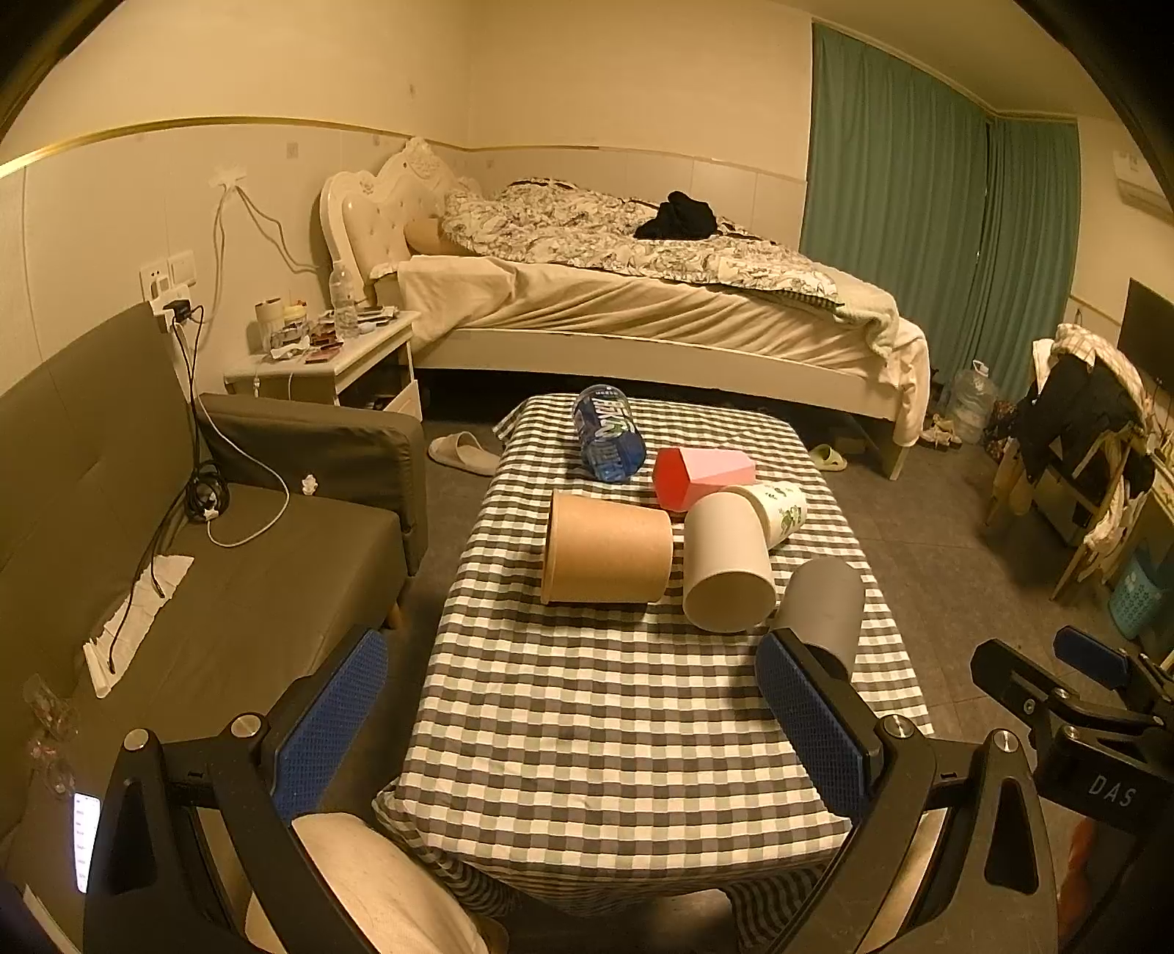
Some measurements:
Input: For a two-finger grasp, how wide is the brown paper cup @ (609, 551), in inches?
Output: It measures about 3.6 inches.
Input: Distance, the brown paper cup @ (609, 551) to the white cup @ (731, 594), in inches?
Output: It's about 3.7 inches.
